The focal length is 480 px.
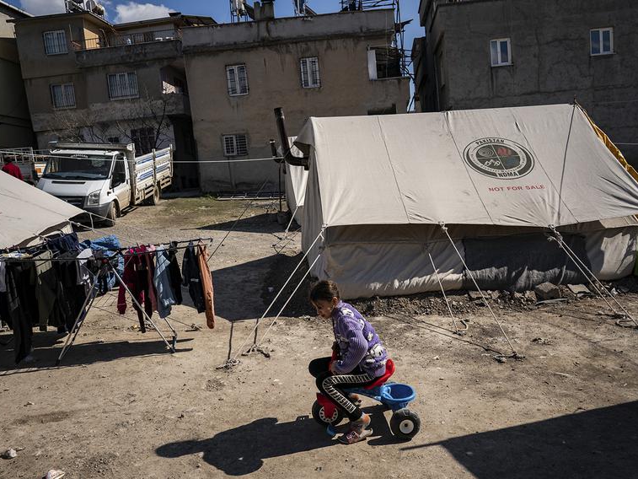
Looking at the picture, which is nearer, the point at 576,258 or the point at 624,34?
the point at 576,258

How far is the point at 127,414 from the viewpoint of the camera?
4.85 metres

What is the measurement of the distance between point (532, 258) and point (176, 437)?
619 centimetres

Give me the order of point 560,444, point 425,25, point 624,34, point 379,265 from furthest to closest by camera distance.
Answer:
point 425,25, point 624,34, point 379,265, point 560,444

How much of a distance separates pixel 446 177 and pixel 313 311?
3.18m

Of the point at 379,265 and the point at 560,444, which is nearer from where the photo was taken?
the point at 560,444

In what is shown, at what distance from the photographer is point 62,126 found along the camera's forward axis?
2448 centimetres

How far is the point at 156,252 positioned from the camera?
6.30 meters

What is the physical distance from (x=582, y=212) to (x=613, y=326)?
195 centimetres

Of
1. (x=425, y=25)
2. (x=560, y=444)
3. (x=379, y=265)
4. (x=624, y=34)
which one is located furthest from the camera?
(x=425, y=25)

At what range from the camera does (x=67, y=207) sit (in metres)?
9.75

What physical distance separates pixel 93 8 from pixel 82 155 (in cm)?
1654

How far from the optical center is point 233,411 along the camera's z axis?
493 cm

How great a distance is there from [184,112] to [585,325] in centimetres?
2194

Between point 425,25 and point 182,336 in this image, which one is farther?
point 425,25

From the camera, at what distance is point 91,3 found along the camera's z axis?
1061 inches

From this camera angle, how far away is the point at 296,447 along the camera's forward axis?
4.24 metres

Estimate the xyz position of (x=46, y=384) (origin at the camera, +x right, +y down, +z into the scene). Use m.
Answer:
(-3.19, 1.71, 5.59)

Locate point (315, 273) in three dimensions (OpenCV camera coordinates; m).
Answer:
(-0.06, 0.57, 8.04)

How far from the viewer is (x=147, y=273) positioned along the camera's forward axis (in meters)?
6.36

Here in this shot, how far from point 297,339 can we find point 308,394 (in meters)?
1.65

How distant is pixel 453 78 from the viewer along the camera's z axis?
65.8 ft

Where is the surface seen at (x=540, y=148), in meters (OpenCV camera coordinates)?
(3.98, -1.63, 8.72)
